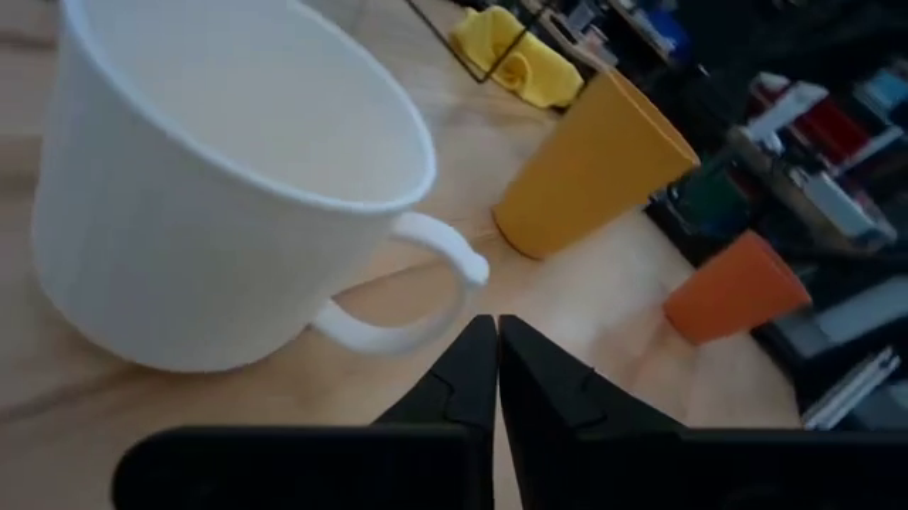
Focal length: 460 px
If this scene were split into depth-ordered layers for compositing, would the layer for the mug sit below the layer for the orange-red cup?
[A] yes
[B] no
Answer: B
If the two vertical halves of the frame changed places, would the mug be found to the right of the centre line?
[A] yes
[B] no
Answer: A
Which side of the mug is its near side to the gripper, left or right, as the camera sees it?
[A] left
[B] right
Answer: B
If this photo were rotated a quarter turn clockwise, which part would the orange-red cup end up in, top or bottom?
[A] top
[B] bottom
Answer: B
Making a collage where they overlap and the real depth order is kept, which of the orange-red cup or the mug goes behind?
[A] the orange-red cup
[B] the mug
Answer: A
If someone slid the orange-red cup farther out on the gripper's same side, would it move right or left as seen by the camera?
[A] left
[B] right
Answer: B
